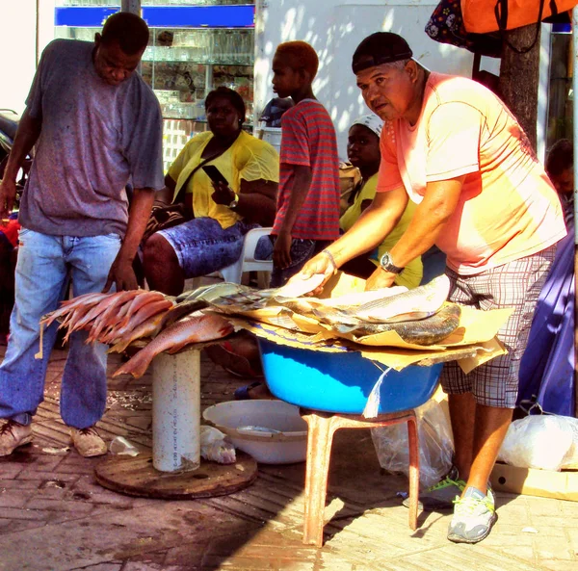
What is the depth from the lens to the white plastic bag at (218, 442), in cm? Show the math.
Opposite edges: (217, 429), (217, 463)
True size parallel to the image plane ≈ 16.2 cm
Size in pixels = 463 − 429 = 34 px
Focal length ≈ 920 px
Depth = focal length × true size ÷ size in pixels = 920 × 16.2 ÷ 34 = 438.4 cm
